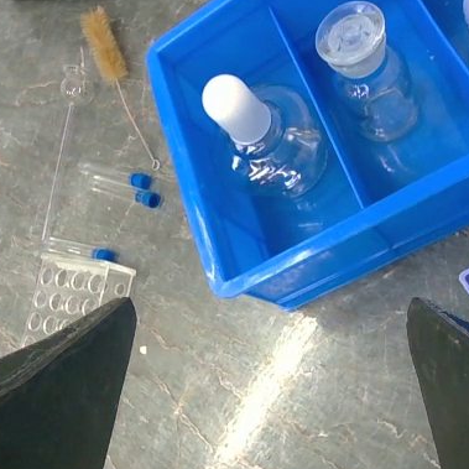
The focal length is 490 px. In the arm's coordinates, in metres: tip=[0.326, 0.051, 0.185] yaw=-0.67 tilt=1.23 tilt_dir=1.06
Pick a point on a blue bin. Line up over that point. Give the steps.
Blue bin: pixel (386, 201)
Where the gripper would land: (384, 361)
Offset right in the image ≈ 0.024 m
Offset up in the image ≈ 0.068 m
Image right, in the arm's axes = (cos(yaw), sin(yaw)) = (cos(-0.67), sin(-0.67)) = (0.784, -0.621)
Image up, in the arm's axes = (-sin(yaw), cos(yaw)) = (0.621, 0.784)
Move = offset right · image right + offset up · image up = 0.024 · (0.784, -0.621) + 0.068 · (0.621, 0.784) = (0.061, 0.038) m
Target = tip + move = (0.326, 0.051) + (0.061, 0.038) = (0.387, 0.089) m
Distance to move = √(0.061² + 0.038²) = 0.072 m
Lined up before the move (within 0.02 m)? 0.072 ≥ 0.02, so no
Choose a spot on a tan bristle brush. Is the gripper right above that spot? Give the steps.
Tan bristle brush: pixel (95, 22)
Where the gripper would land: (384, 361)
Offset right in the image ≈ -0.255 m
Offset up in the image ≈ 0.339 m
Image right, in the arm's axes = (cos(yaw), sin(yaw)) = (cos(-0.67), sin(-0.67)) = (0.784, -0.621)
Image up, in the arm's axes = (-sin(yaw), cos(yaw)) = (0.621, 0.784)
Move = offset right · image right + offset up · image up = -0.255 · (0.784, -0.621) + 0.339 · (0.621, 0.784) = (0.011, 0.424) m
Target = tip + move = (0.326, 0.051) + (0.011, 0.424) = (0.337, 0.475) m
Distance to move = √(0.011² + 0.424²) = 0.424 m
Lined up (within 0.02 m)? 0.424 ≥ 0.02, so no
